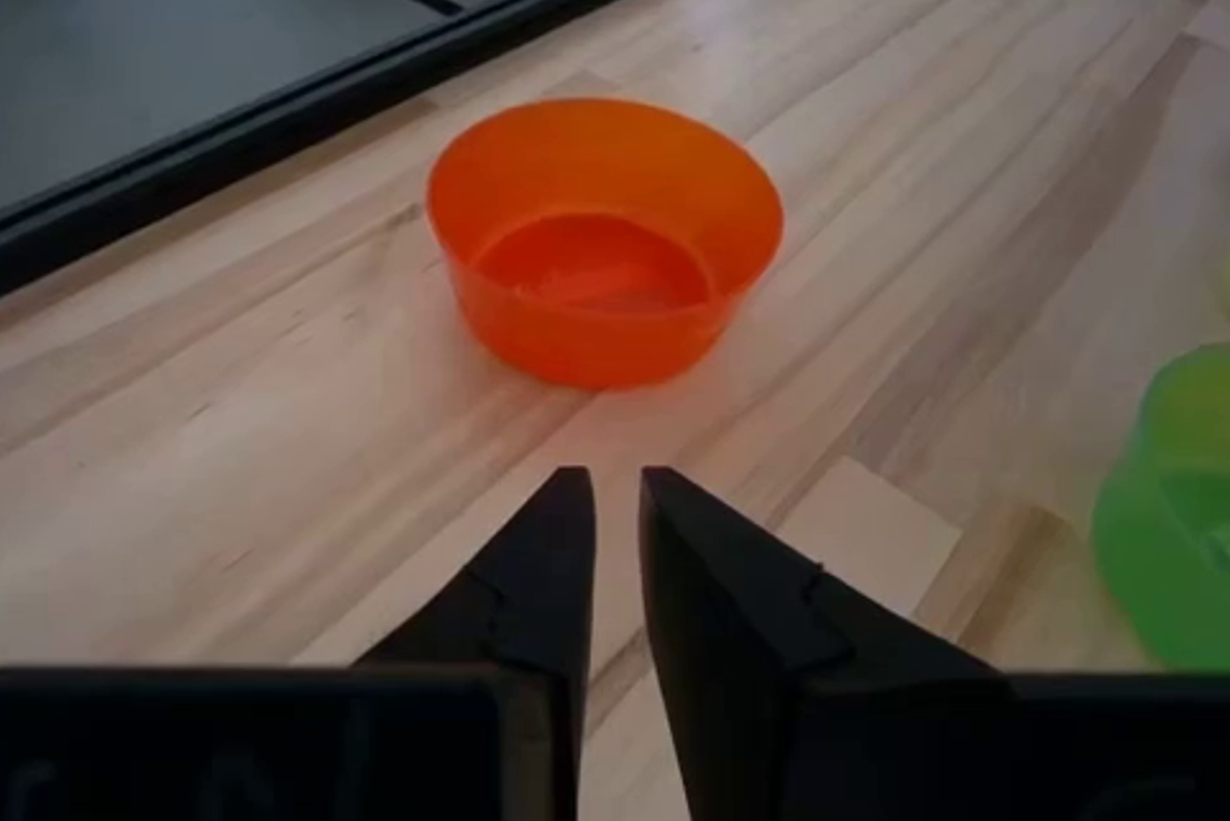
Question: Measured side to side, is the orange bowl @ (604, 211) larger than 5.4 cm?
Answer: Yes

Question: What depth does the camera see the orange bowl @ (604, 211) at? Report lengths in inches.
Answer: 13.2

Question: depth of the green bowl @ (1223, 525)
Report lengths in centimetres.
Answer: 24.8

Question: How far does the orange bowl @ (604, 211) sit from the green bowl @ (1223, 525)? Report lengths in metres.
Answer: 0.231

